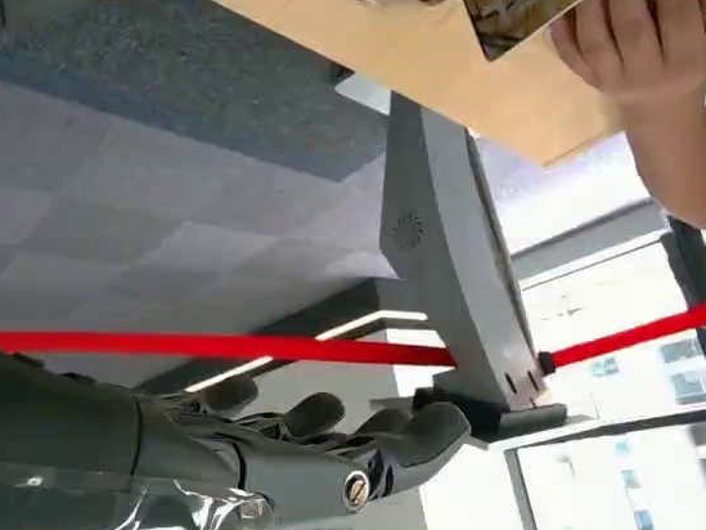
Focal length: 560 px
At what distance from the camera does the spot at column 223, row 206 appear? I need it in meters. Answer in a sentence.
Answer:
From where the picture was taken, the spot at column 223, row 206 is about 2.21 m away.
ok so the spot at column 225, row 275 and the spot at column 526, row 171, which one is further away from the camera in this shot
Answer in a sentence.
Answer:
In terms of distance to the camera, between the spot at column 225, row 275 and the spot at column 526, row 171 the larger belongs to the spot at column 225, row 275.
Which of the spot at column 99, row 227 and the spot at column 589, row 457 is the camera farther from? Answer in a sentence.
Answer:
Comparing the spot at column 99, row 227 with the spot at column 589, row 457, the object at greater depth is the spot at column 589, row 457.
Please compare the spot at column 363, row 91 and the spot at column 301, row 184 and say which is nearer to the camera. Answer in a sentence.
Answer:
In the depth comparison of the spot at column 363, row 91 and the spot at column 301, row 184, the closer one is the spot at column 363, row 91.
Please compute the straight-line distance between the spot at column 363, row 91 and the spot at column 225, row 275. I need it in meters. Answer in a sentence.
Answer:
The real-world distance between the spot at column 363, row 91 and the spot at column 225, row 275 is approximately 1.60 m.
